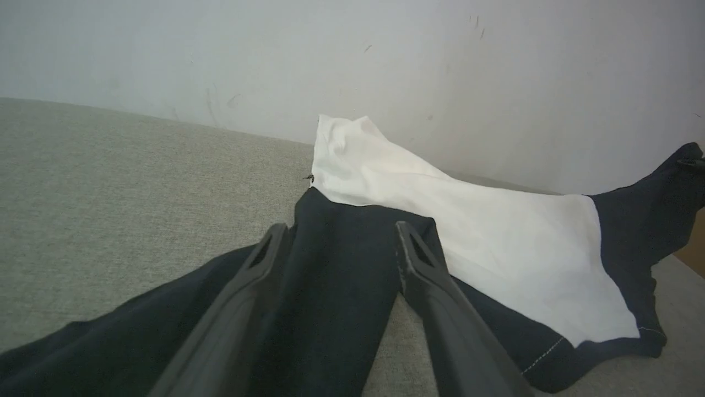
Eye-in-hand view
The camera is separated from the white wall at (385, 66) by 45.1cm.
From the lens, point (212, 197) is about 20.8cm away.
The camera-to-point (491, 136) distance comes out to 55.7cm.
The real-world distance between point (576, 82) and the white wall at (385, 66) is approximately 38.6cm.
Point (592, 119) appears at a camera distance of 56.2cm.
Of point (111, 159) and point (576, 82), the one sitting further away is point (576, 82).
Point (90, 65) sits 38.6cm from the camera.
